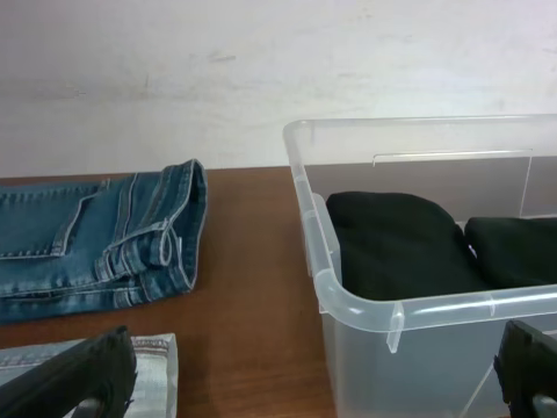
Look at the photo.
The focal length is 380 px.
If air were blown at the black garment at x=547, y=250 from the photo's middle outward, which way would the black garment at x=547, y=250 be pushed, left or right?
right
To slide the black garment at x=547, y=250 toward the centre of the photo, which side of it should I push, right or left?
right
